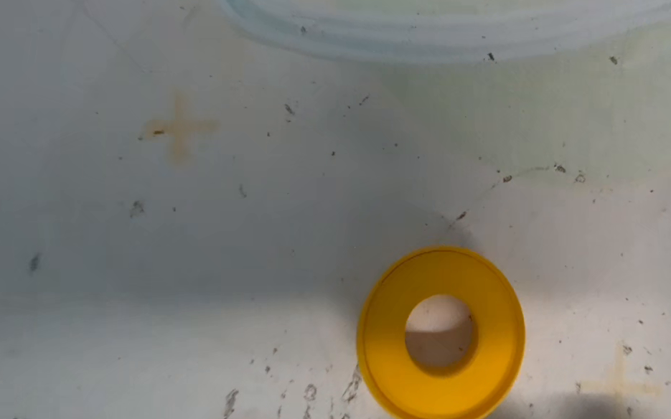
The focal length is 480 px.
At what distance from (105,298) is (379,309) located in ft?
0.314

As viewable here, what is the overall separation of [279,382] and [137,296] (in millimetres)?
57

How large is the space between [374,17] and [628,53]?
103mm

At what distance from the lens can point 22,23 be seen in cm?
20.5

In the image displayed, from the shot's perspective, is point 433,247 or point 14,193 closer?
point 433,247

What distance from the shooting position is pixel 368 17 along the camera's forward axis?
0.186 m

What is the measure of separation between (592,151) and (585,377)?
8.1cm

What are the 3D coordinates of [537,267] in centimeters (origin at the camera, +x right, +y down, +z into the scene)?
(7.7, 2.1, 17.2)

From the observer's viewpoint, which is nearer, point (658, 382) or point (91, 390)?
point (658, 382)

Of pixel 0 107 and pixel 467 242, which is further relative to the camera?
pixel 0 107

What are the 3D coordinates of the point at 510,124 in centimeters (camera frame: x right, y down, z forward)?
(6.8, -3.0, 17.6)

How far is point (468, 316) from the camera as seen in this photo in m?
0.175

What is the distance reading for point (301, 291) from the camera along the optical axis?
0.185m

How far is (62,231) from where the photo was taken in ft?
0.650

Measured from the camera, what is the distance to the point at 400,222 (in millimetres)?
181

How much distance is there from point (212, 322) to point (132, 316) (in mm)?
27

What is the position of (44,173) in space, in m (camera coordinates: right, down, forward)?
(-0.096, -0.013, 0.200)

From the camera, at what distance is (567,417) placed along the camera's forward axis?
0.551 feet

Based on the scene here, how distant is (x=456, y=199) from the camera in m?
0.178

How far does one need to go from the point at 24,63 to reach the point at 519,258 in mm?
191

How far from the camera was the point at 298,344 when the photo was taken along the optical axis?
184mm
